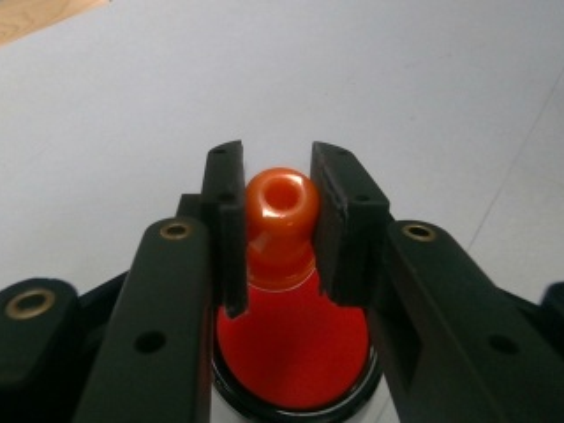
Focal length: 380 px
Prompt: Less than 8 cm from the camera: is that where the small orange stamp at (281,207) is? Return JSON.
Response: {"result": false}

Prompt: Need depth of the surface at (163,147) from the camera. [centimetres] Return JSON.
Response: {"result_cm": 19.8}

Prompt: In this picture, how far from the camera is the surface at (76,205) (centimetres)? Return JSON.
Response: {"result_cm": 17.0}

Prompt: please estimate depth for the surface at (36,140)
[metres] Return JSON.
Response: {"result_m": 0.189}

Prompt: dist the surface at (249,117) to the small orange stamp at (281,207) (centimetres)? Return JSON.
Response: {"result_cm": 13.6}

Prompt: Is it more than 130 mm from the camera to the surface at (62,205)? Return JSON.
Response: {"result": true}

